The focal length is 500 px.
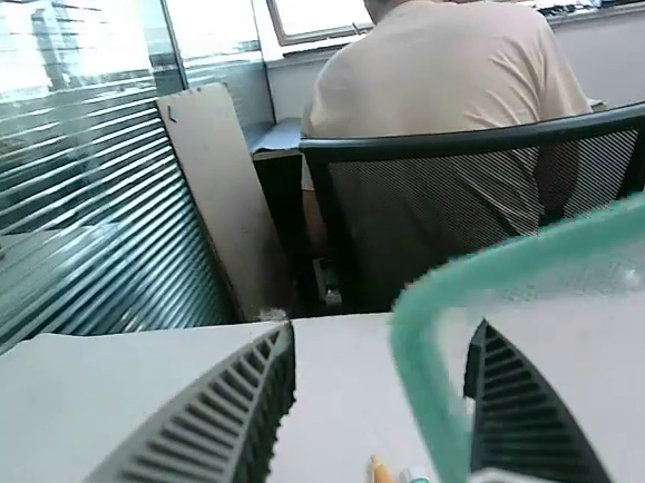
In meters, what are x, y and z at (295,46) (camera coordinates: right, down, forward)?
(-0.127, -0.930, 2.397)

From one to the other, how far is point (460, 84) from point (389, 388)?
1.827 feet

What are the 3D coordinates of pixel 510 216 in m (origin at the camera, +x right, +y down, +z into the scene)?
(0.272, -0.036, 0.727)

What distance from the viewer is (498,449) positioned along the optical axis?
0.282ft

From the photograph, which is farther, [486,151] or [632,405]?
[486,151]

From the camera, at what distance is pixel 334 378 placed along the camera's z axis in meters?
0.49

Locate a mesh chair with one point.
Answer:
(469, 146)

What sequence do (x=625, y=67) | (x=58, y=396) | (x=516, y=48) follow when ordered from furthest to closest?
1. (x=625, y=67)
2. (x=516, y=48)
3. (x=58, y=396)

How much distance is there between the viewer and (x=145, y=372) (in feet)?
1.91

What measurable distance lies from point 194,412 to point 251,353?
2.0 cm

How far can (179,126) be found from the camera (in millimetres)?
1217

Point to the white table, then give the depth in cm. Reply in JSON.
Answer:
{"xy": [69, 392], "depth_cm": 58.4}

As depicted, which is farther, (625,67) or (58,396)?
(625,67)

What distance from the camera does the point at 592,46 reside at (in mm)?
2134

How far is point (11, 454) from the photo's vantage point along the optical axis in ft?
1.65

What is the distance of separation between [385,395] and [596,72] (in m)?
2.22

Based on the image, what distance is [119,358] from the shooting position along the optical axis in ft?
2.05

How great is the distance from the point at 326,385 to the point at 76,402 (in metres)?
0.29

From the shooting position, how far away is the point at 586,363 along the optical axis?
433mm
